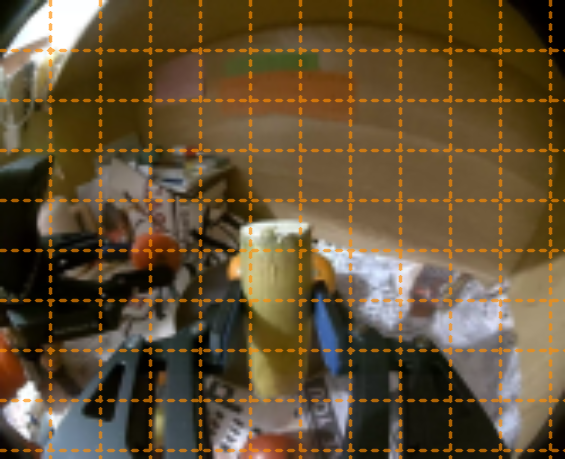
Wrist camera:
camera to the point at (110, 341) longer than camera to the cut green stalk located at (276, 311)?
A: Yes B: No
A
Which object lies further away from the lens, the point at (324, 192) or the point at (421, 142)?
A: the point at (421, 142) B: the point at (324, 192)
B
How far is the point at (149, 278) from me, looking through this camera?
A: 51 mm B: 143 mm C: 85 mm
B
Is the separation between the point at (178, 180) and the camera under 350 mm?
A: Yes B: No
A
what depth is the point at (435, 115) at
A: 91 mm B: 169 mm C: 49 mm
B
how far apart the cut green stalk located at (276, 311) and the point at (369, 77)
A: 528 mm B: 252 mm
B
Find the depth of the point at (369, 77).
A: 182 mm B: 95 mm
A
